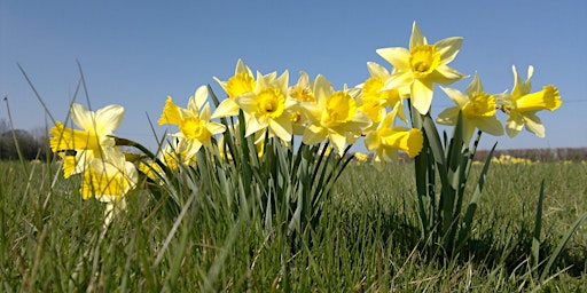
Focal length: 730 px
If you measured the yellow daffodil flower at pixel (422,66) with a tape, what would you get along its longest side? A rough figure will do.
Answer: 9 cm
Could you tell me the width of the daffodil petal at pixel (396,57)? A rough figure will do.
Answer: 2 cm
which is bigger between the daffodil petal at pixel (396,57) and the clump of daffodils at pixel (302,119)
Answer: The clump of daffodils
